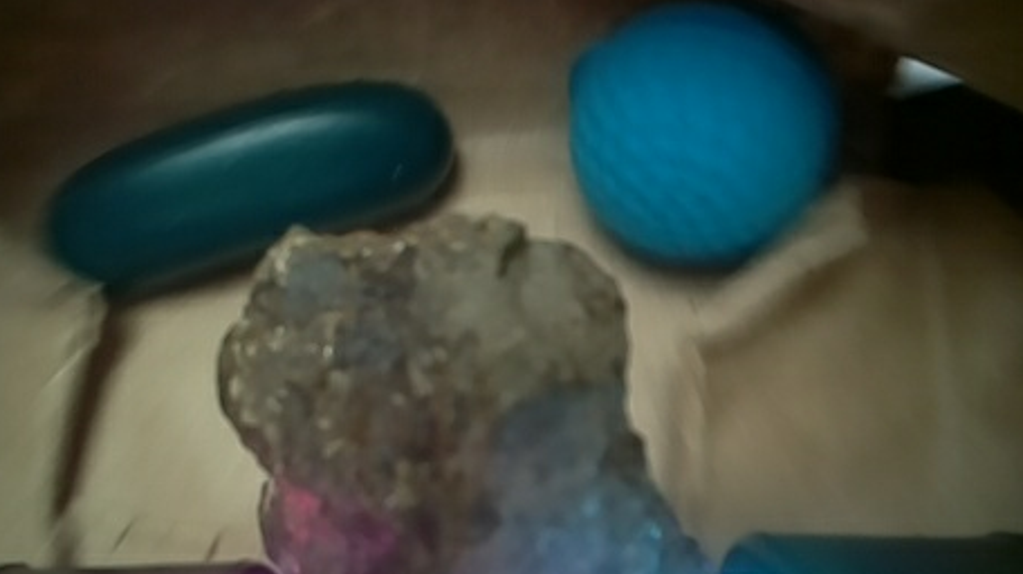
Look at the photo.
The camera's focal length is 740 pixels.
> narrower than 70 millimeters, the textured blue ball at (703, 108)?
yes
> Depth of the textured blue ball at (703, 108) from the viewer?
0.103 meters
